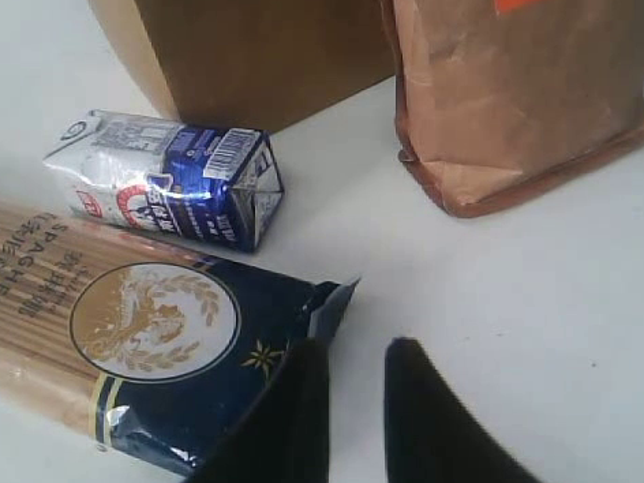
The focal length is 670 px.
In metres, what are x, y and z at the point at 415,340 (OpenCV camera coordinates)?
(0.037, 0.039, 0.269)

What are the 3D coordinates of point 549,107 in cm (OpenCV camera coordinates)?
(9.5, -5.6, 27.6)

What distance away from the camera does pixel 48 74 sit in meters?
0.47

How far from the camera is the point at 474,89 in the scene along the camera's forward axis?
10.59 inches

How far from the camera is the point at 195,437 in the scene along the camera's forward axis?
9.01 inches

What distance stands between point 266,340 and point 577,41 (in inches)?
6.58

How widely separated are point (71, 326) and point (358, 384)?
115mm

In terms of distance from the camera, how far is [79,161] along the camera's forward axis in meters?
0.31

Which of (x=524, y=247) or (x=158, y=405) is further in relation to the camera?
(x=524, y=247)

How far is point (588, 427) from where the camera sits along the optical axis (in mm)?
234

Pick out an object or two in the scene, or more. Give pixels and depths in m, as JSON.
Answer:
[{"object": "small blue-white carton", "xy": [172, 178], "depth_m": 0.297}, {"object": "blue spaghetti packet", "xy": [77, 322], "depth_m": 0.272}]

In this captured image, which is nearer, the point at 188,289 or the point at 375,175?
the point at 188,289

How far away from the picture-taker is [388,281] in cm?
29.4

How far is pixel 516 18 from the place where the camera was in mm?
251

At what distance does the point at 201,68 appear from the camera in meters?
0.32

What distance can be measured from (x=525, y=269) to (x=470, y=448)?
0.22 meters

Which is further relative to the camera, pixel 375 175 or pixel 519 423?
pixel 375 175

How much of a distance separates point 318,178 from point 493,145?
99 millimetres
